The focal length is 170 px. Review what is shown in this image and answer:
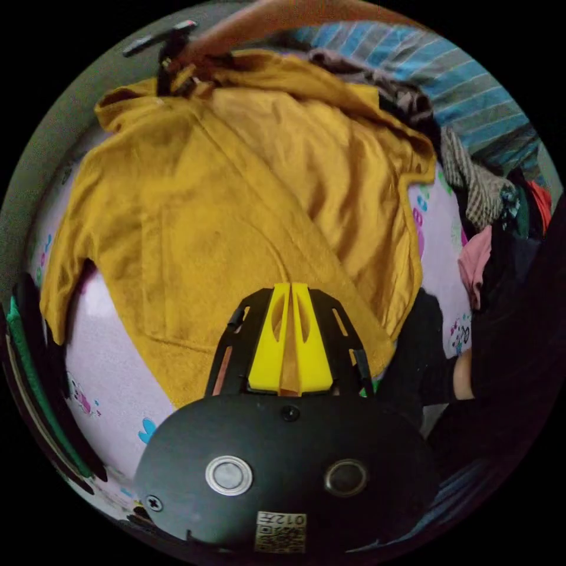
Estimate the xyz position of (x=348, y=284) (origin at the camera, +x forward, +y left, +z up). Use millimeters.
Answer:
(207, -83, 5)

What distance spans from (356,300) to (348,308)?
0.016 m

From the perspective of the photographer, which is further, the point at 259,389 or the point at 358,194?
the point at 358,194

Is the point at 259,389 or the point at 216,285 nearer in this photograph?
the point at 259,389

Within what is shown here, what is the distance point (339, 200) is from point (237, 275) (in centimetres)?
17.3

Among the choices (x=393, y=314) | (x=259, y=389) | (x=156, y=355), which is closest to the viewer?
(x=259, y=389)

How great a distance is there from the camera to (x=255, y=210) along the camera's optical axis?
18.9 centimetres

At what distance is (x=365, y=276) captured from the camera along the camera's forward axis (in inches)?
8.52

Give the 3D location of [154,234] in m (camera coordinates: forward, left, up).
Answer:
(0.169, 0.170, 0.070)

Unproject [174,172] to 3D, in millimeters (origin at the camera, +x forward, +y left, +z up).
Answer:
(169, 156, 164)

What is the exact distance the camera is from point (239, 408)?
4.7 centimetres

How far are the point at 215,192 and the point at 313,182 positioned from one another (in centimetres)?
13.5

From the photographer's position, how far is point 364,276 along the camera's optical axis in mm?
216

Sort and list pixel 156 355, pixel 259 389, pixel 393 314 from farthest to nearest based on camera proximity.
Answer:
pixel 393 314 > pixel 156 355 > pixel 259 389

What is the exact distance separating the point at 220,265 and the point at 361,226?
198 mm

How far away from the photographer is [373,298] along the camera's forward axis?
220mm

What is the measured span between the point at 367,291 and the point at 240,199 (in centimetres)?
20.9

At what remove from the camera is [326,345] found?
0.078 metres

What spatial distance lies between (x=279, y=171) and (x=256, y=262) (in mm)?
137

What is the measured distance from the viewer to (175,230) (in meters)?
0.175

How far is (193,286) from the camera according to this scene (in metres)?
0.179

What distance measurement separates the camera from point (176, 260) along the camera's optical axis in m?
0.175
